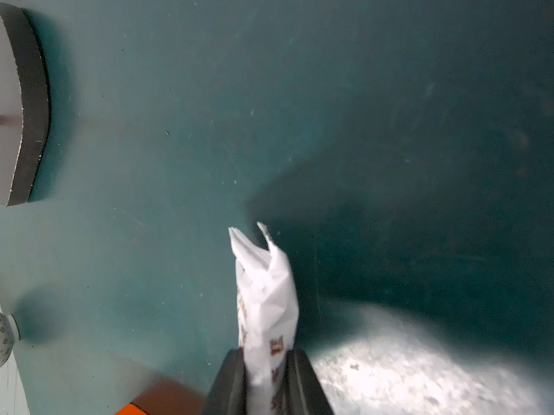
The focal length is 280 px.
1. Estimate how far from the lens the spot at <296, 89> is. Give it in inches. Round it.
Approximately 4 inches.
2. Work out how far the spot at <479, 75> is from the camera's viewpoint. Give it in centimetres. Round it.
It's 8 centimetres away.
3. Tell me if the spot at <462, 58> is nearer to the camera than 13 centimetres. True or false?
True.
